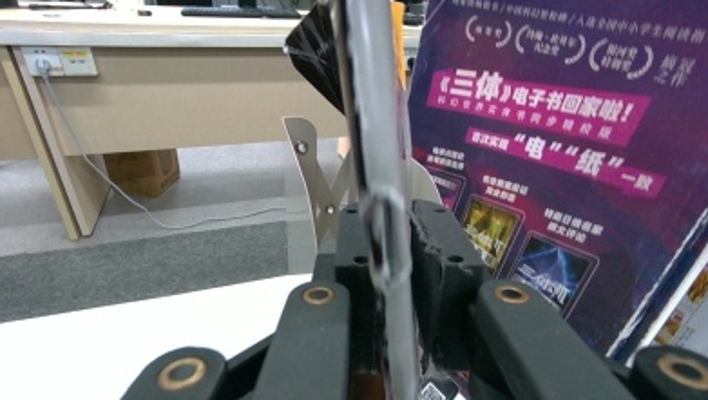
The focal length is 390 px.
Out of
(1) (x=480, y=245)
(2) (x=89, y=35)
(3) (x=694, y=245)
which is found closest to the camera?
(3) (x=694, y=245)

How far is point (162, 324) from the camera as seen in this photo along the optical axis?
0.325 metres

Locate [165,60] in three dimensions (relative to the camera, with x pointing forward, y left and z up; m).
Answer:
(1.246, 0.591, 0.438)

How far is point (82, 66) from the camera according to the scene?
1.179 meters

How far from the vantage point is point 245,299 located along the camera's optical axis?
0.355m

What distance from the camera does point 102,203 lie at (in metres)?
1.597

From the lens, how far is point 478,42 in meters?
0.239

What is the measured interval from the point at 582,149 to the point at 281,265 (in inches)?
50.65

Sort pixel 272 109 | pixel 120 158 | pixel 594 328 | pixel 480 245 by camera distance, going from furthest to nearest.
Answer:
1. pixel 120 158
2. pixel 272 109
3. pixel 480 245
4. pixel 594 328

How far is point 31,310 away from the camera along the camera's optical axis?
1.156 m

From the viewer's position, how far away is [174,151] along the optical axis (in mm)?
1851

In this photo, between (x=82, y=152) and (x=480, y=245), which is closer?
(x=480, y=245)

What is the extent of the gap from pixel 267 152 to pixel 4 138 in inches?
45.39

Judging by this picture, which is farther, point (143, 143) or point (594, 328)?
point (143, 143)

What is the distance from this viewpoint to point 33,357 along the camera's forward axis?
0.967 feet

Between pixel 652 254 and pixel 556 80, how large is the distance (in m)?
0.098

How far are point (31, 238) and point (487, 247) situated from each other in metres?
1.722

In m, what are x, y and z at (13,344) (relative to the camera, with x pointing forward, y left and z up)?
(0.303, 0.261, -0.111)

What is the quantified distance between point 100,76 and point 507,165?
4.445 feet

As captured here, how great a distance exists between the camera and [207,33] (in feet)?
4.046

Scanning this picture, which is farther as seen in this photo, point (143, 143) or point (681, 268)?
point (143, 143)

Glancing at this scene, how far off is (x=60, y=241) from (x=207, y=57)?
2.827ft

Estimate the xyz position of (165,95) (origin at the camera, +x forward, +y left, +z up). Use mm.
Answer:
(1299, 616, 344)
